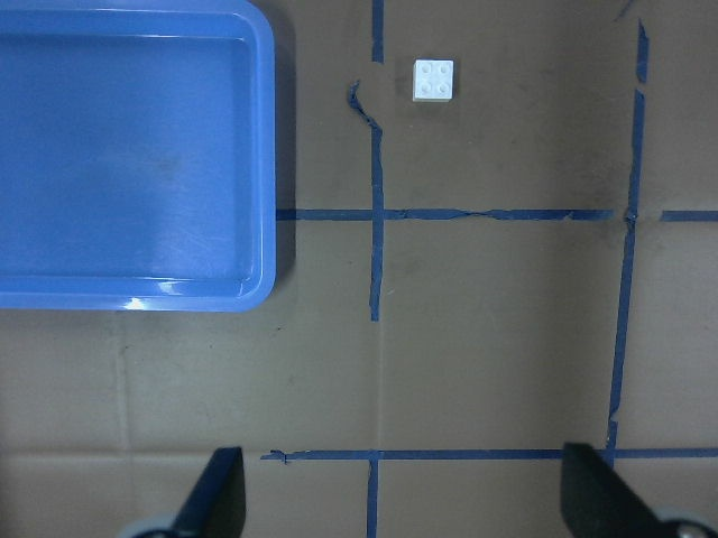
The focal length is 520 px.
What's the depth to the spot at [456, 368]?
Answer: 0.510 meters
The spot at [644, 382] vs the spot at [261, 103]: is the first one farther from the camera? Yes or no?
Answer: yes
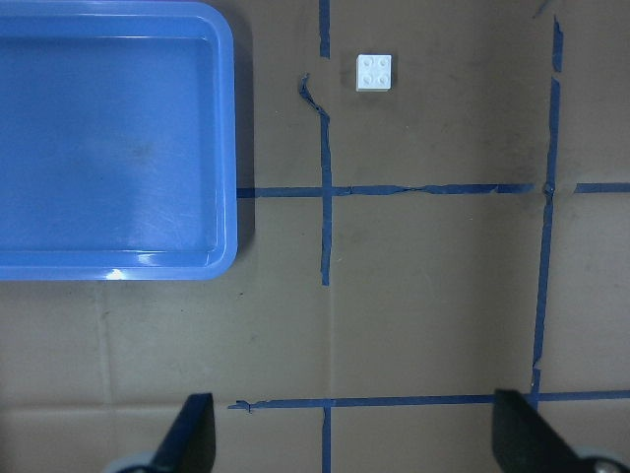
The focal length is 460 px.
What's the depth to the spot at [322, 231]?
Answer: 0.490 meters
